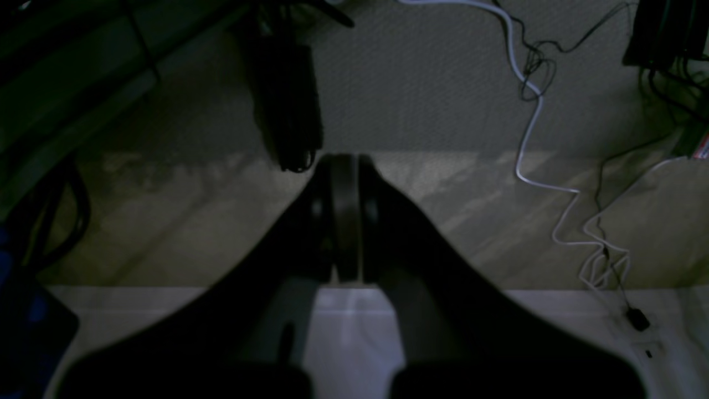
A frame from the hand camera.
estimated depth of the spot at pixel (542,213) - 90 cm
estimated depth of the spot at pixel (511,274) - 109 cm
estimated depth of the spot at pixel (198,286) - 106 cm
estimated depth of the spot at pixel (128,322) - 101 cm
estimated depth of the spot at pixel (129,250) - 93 cm
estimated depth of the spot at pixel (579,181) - 83 cm
